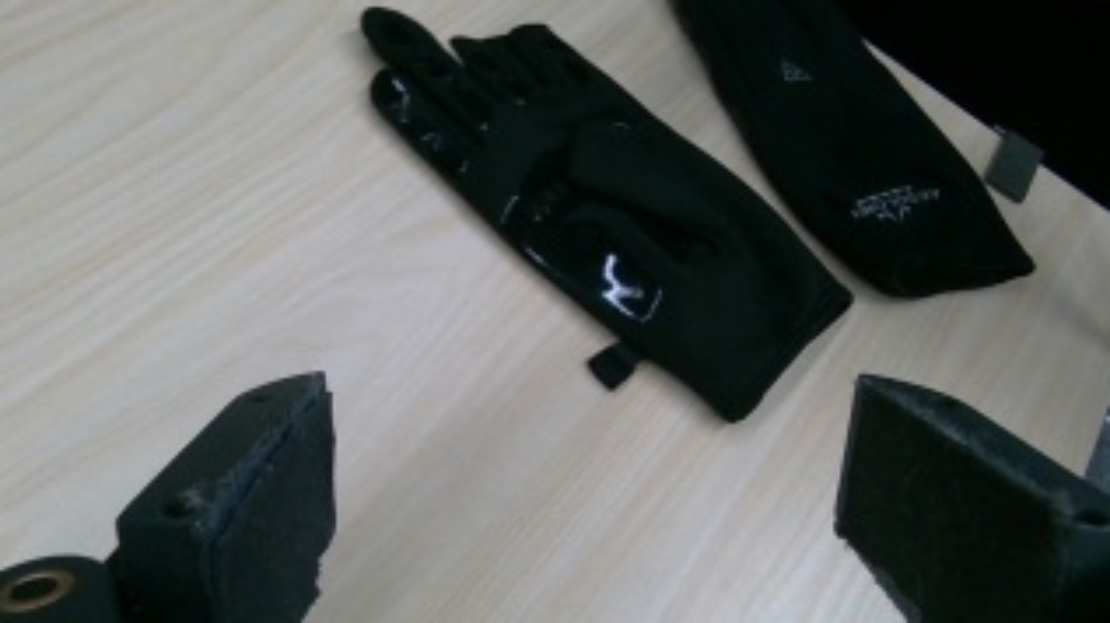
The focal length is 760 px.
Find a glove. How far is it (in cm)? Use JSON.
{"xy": [611, 204], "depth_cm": 29.0}
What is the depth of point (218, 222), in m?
0.26
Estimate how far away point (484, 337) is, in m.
0.26
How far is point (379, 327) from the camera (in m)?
0.26
